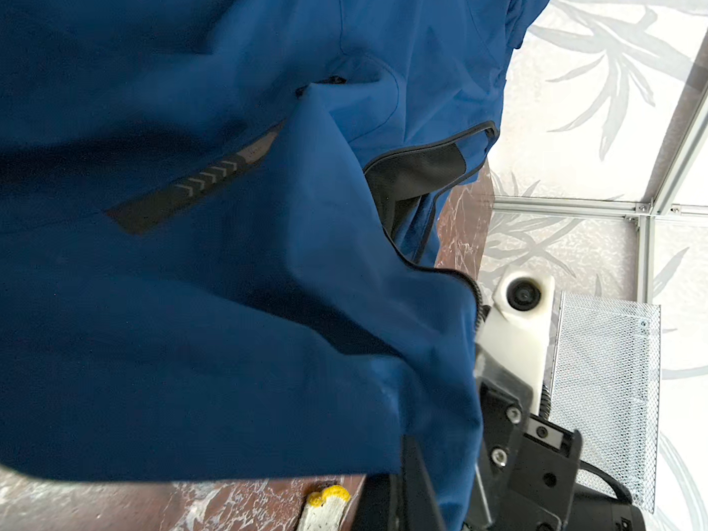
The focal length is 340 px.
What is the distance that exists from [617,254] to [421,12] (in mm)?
777

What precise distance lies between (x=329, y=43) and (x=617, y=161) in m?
0.750

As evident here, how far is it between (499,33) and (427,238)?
24.8cm

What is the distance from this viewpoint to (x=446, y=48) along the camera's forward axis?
0.333m

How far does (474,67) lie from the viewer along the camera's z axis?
372 millimetres

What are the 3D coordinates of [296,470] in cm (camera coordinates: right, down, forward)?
(-1.4, 4.8, 8.8)

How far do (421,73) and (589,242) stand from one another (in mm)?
734

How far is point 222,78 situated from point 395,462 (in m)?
0.186

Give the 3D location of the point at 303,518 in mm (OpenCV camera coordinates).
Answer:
(-45, 222, 330)

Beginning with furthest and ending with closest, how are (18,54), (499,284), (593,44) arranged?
(593,44), (499,284), (18,54)

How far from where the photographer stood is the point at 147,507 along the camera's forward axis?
0.699ft

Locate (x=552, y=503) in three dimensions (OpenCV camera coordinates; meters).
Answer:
(0.096, 0.107, 0.153)

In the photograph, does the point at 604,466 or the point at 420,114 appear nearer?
the point at 420,114

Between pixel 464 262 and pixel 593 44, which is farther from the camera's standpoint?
pixel 464 262

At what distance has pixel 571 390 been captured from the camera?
0.692 meters

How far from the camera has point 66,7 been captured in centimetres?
14.0

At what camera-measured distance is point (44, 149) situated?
0.462 ft

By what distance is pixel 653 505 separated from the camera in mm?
561

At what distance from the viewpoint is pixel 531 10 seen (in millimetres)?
422

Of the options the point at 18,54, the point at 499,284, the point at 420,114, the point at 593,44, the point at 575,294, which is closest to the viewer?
the point at 18,54

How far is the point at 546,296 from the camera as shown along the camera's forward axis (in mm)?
200

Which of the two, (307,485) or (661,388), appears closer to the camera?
(307,485)

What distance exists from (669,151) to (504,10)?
1.735 ft
